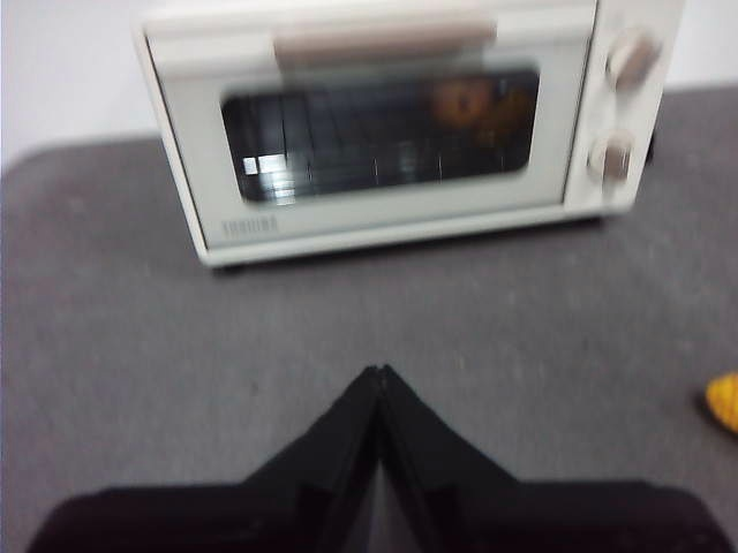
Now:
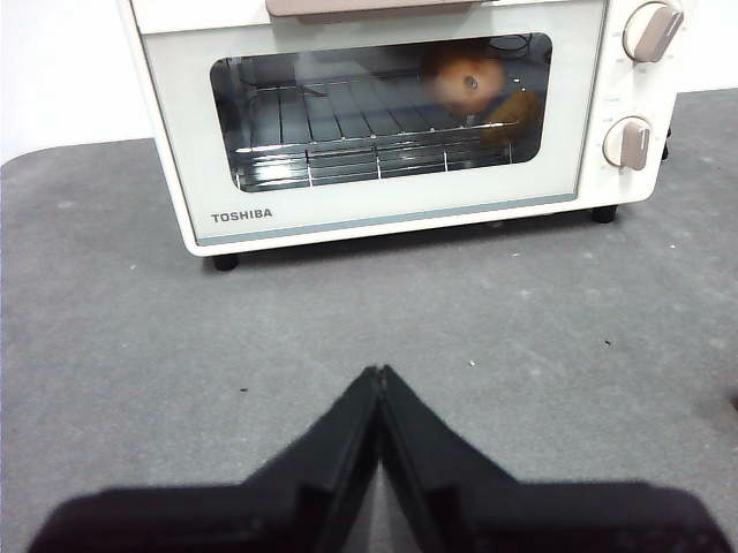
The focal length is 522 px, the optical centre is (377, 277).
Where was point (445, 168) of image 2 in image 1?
[440, 178]
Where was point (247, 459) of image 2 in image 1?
[260, 451]
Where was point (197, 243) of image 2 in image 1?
[208, 251]
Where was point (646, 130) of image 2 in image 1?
[627, 147]
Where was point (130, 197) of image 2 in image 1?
[140, 197]
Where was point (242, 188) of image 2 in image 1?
[249, 198]
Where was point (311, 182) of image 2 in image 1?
[315, 191]
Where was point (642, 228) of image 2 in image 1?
[625, 232]
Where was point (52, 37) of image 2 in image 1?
[59, 38]
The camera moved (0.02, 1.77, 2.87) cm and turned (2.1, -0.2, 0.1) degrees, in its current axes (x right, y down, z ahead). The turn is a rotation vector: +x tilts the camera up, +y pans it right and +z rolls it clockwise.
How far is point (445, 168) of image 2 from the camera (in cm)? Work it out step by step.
Match in image 1: (440, 178)
Lens distortion: small
Without the rotation = (440, 178) rotated by (-2.1, 0.2, -0.1) degrees = (441, 198)
Disparity in y = 198 - 168 = 30 px
Pixels from centre = 198 - 277 = -79 px
Depth = (focal length · move down - pixels from centre · move ahead) / disparity = (522 · 1.77 - (-79) · 2.87) / 30 = (923.94 - (-226.73)) / 30 = 1150.67 / 30 = 38.4 cm
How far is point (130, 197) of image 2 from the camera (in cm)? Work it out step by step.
Match in image 1: (140, 197)
Lens distortion: small
Without the rotation = (140, 197) rotated by (-2.1, 0.2, -0.1) degrees = (143, 217)
Disparity in y = 217 - 197 = 20 px
Pixels from centre = 217 - 277 = -60 px
Depth = (focal length · move down - pixels from centre · move ahead) / disparity = (522 · 1.77 - (-60) · 2.87) / 20 = (923.94 - (-172.2)) / 20 = 1096.14 / 20 = 54.8 cm
